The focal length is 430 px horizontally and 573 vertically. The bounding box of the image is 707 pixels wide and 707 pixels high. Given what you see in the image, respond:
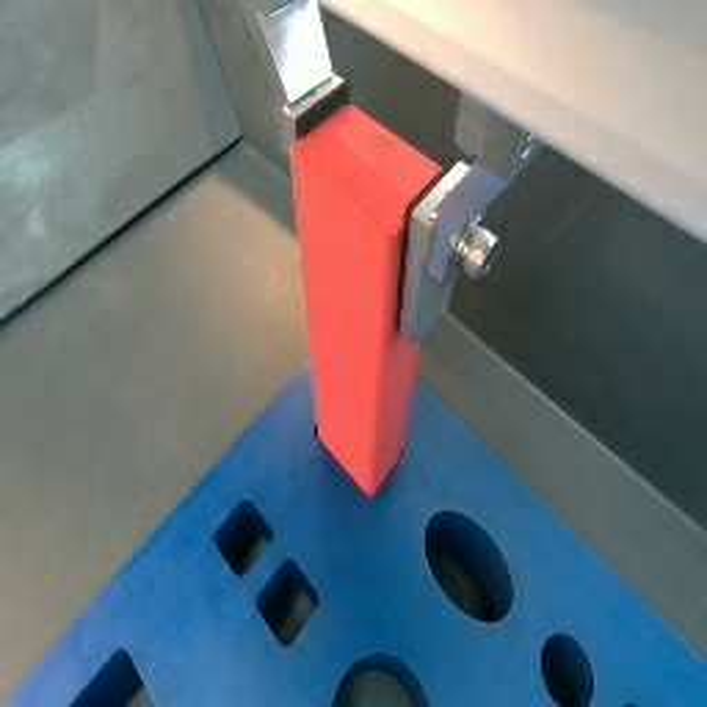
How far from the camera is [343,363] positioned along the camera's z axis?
0.525ft

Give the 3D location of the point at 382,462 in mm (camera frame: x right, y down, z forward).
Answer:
(17, 38, 201)

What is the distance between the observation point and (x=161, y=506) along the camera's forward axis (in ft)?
0.872

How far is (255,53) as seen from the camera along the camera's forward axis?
0.362 metres

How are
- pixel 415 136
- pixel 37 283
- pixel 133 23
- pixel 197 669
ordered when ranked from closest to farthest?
pixel 197 669, pixel 415 136, pixel 37 283, pixel 133 23

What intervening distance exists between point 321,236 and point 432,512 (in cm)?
13.0

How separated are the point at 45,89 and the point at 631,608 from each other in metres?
0.469

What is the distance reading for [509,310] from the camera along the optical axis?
0.969 ft

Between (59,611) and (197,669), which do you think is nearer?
(197,669)

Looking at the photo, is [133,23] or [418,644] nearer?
[418,644]

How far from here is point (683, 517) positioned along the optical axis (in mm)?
262

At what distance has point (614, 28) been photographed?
6.0 cm

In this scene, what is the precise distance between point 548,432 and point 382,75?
21.1 cm

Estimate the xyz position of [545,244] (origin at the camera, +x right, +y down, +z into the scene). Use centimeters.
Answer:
(12.2, -5.0, 26.2)

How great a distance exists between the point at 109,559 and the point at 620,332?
317mm

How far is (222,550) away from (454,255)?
0.170m

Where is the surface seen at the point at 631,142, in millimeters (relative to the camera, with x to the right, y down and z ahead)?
(42, -23, 63)

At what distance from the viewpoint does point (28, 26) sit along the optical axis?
339mm

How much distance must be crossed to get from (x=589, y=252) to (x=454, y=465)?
4.85 inches

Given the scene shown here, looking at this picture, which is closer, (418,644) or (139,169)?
(418,644)

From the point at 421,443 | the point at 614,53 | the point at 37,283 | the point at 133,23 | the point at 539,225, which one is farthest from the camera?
the point at 133,23

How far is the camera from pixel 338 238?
124 mm

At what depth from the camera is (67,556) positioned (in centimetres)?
25.3
